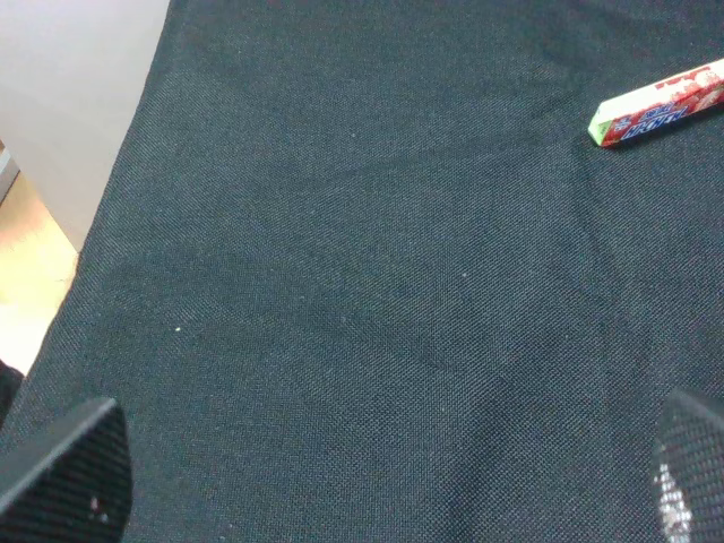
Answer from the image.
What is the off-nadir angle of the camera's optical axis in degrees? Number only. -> 31
